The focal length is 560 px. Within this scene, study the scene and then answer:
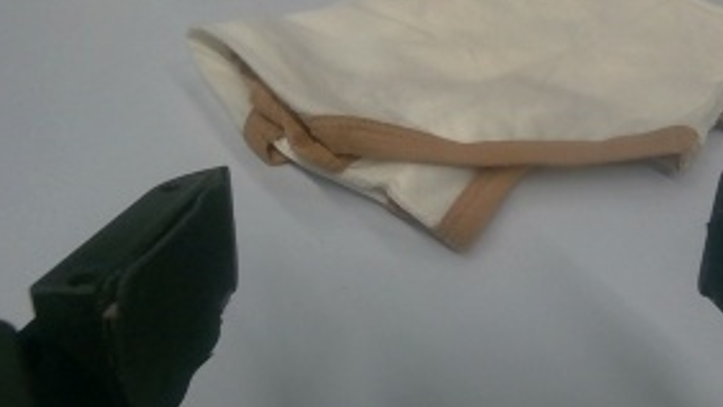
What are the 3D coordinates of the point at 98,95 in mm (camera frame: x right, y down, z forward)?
(-96, -40, 212)

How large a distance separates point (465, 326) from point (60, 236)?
12.0cm

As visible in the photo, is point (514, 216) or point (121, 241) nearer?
point (121, 241)

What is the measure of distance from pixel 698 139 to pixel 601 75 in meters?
0.048

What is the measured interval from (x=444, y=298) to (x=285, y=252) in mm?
49

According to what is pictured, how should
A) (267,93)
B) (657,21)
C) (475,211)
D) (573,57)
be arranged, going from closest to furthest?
(475,211)
(267,93)
(573,57)
(657,21)

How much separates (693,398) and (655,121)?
99 millimetres

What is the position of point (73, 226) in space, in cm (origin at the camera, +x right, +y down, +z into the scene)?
(-8.5, 0.6, 17.4)

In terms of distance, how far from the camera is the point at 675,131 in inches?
7.31

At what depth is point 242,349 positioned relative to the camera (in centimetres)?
15.0

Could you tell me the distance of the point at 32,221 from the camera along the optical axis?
0.175 metres

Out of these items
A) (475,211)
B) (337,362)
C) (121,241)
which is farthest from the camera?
(475,211)

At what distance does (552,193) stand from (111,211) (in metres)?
0.142

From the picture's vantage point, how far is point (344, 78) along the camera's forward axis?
20.2 cm

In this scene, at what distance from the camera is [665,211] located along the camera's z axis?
0.604 ft

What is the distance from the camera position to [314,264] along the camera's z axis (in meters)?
0.167

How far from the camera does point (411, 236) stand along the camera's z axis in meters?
0.174

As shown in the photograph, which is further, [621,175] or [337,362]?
[621,175]

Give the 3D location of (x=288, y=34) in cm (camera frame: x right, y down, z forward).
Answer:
(-2.8, -6.5, 21.5)

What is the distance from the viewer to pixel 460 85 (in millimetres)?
206

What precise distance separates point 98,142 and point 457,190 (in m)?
0.123

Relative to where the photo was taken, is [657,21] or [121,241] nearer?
[121,241]

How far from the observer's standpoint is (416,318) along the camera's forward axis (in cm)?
15.6
